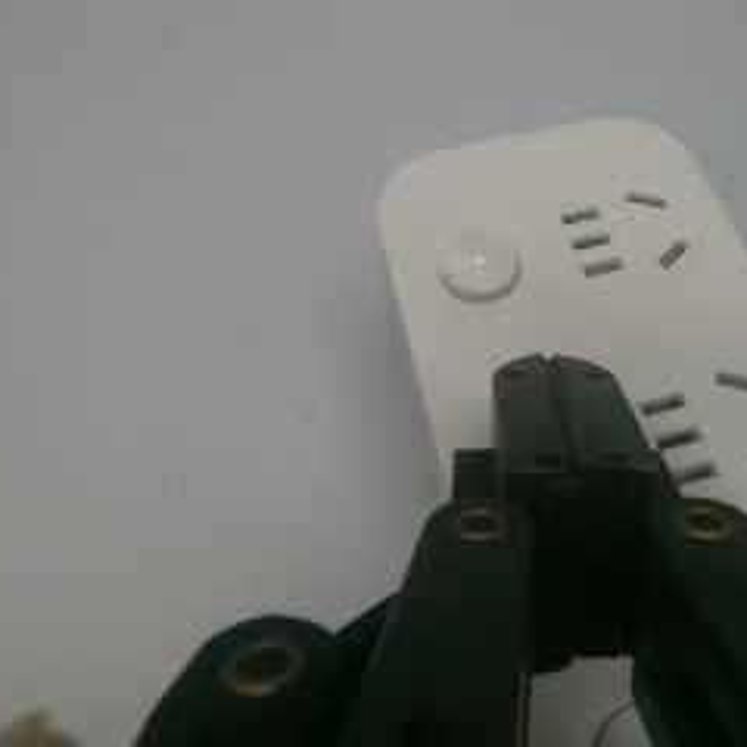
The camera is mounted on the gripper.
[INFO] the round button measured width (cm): 1.5
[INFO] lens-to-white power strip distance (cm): 13.8
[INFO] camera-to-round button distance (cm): 13.4
